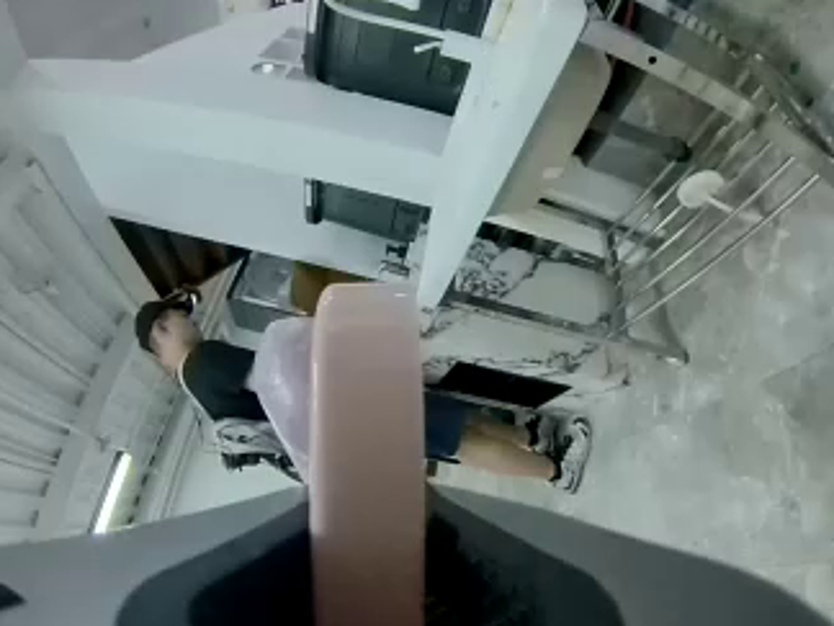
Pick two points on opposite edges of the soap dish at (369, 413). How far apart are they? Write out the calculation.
Physical span: about 2.6 cm
Edges: (307, 480), (426, 480)
Apparent span = 426 - 307 = 119 px
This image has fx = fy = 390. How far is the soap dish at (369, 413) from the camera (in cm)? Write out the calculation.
Distance = focal length * physical span / apparent span = 390 * 2.6 / 119 = 8.5 cm
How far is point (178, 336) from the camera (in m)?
1.264
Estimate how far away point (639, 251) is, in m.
1.186
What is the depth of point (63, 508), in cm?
210.5
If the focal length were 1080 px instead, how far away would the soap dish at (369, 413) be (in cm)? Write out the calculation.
Distance = focal length * physical span / apparent span = 1080 * 2.6 / 119 = 23.6 cm
